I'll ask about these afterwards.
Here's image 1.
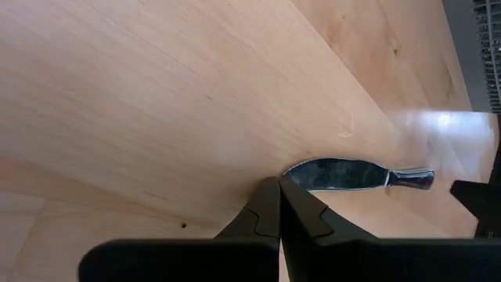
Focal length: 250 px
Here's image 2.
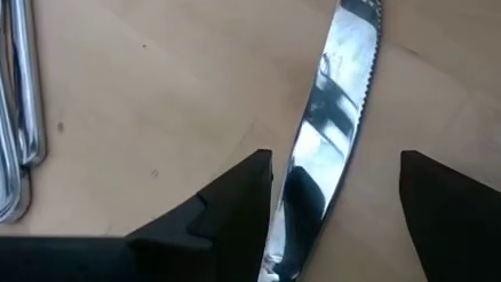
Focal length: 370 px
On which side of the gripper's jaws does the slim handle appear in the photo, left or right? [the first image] Right.
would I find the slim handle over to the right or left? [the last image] Left.
